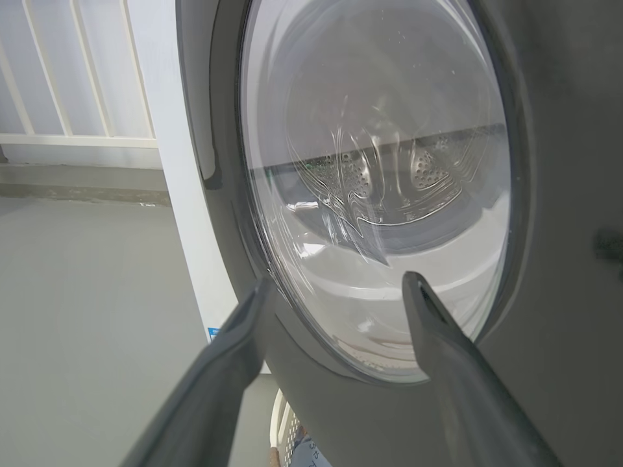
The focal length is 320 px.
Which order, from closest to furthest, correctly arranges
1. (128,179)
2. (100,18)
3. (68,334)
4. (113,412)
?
(113,412)
(68,334)
(100,18)
(128,179)

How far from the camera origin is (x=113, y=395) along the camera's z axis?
0.601m

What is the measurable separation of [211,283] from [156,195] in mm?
951

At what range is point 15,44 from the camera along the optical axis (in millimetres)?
1182

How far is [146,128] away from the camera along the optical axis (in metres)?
1.307

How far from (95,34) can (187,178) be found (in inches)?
43.80

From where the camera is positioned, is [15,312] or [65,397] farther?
[15,312]

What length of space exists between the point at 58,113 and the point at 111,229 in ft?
1.806

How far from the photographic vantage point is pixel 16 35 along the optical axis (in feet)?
3.828

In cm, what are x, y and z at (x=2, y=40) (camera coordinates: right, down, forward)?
(-110.0, -68.9, 117.9)

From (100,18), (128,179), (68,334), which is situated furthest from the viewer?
(128,179)

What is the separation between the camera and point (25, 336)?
2.397 ft

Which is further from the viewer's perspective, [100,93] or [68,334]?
[100,93]

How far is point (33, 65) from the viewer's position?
1.214 meters

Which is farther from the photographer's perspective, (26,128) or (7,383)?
(26,128)

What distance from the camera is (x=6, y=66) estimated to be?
4.003 feet

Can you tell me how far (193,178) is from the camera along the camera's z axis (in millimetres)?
430

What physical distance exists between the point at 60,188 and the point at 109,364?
0.999 meters

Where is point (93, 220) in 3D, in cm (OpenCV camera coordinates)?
(-76.2, -4.4, 120.0)

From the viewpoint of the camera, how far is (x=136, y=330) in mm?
740

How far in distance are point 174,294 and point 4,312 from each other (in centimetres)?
37.6

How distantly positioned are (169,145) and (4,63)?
52.73 inches

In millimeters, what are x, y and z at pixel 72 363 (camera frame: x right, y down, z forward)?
(-463, 253, 667)
